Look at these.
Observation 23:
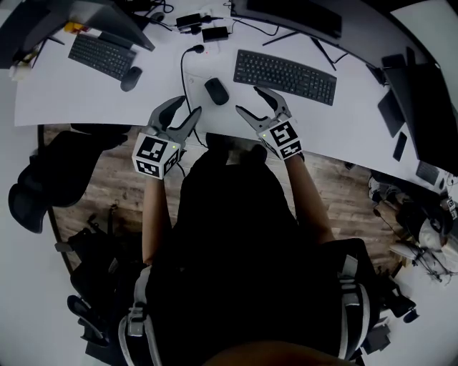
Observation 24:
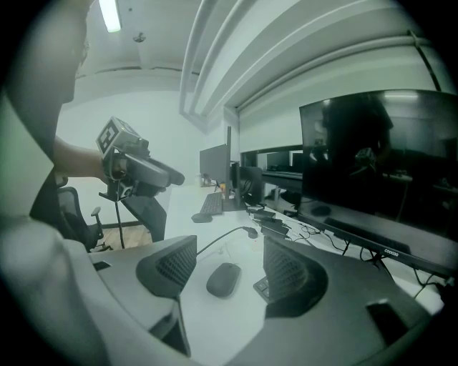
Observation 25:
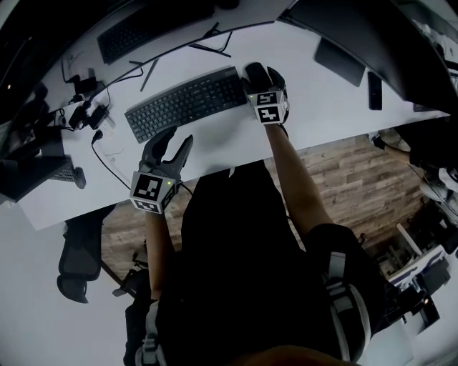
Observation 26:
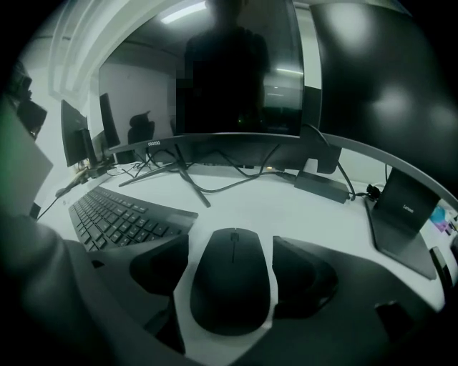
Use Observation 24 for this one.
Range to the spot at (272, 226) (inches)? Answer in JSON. {"answer_in": 14.0}
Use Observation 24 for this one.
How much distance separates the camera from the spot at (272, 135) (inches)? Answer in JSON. {"answer_in": 34.7}
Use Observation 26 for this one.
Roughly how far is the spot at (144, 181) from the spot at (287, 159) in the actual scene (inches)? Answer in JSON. {"answer_in": 17.1}
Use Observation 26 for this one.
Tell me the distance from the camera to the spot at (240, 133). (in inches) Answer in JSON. {"answer_in": 7.0}
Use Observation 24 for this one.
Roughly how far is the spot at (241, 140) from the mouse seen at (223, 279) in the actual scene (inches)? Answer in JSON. {"answer_in": 54.6}
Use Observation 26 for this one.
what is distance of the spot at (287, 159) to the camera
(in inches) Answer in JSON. {"answer_in": 11.4}
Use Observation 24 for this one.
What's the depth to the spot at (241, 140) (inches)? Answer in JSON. {"answer_in": 52.6}
